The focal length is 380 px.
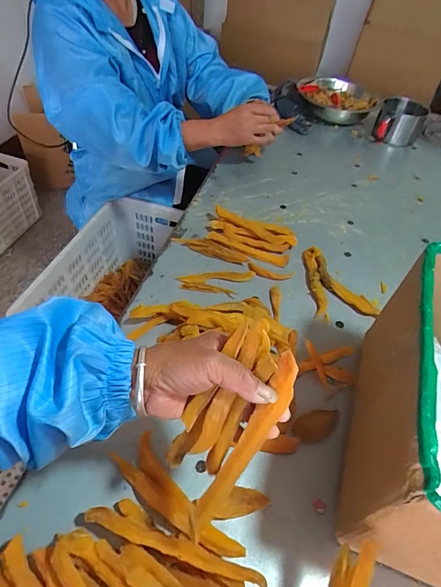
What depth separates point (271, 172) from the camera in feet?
3.049

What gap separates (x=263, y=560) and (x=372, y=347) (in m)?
0.311

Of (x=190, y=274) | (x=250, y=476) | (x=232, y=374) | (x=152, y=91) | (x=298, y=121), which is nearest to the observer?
(x=232, y=374)

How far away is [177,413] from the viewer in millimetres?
337

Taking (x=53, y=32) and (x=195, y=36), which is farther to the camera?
(x=195, y=36)

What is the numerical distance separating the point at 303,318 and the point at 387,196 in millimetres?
467

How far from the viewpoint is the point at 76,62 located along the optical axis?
839 millimetres

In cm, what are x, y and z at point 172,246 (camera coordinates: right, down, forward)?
(-9.4, -9.2, 73.5)

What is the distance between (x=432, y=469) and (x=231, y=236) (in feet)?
1.795

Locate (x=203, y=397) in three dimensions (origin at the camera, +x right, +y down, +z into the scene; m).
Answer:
(-0.015, 0.094, 0.336)

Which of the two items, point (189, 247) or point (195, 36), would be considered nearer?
point (189, 247)

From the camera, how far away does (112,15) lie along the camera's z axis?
86.2cm

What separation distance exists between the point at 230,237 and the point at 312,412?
37.4 centimetres

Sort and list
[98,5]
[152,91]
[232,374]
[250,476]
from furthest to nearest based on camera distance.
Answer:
[152,91], [98,5], [250,476], [232,374]

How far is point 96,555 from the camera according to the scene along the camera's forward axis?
14.98 inches

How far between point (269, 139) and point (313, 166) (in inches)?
6.10

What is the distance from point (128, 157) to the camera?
0.890m

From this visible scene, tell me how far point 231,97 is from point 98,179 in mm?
446

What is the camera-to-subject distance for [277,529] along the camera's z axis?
439mm

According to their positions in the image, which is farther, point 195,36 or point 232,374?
point 195,36

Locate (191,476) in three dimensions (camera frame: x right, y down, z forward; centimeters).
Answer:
(-3.7, 23.1, 47.3)

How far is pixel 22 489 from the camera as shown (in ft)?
1.452

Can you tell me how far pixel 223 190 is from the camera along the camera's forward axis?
861 millimetres
